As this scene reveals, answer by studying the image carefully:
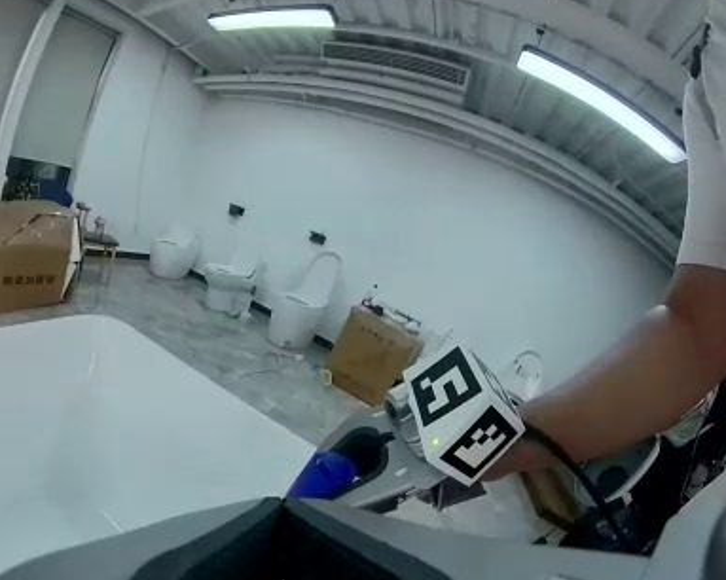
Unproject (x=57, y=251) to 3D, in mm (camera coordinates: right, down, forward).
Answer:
(-1878, -395, 1213)

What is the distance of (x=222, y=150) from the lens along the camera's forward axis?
3505 mm

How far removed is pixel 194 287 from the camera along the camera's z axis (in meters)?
3.138

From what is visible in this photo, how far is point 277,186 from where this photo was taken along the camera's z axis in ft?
11.132

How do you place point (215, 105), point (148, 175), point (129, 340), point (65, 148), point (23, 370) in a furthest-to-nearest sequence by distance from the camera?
point (215, 105) → point (148, 175) → point (65, 148) → point (129, 340) → point (23, 370)

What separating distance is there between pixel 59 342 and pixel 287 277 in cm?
294.9

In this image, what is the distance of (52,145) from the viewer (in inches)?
72.56

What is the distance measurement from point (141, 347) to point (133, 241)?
364.6 cm

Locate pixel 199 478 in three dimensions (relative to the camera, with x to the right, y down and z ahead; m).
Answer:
(-0.339, 0.405, 0.459)

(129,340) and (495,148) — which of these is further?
(495,148)

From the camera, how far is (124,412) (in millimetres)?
483

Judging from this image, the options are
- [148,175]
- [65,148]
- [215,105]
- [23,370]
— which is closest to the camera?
[23,370]

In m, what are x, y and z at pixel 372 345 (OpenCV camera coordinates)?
(0.086, 0.444, 2.333)

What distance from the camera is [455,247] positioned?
3094mm

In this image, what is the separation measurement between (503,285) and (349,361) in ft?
5.884

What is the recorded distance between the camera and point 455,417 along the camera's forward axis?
0.192 m

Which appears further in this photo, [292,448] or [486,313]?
[486,313]

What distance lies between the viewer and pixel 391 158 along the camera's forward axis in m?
3.207

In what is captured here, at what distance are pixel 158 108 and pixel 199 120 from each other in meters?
0.679

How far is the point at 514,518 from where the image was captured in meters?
1.733

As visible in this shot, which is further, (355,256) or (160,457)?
(355,256)

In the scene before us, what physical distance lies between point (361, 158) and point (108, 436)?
3.389 m

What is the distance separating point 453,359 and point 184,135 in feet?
14.873
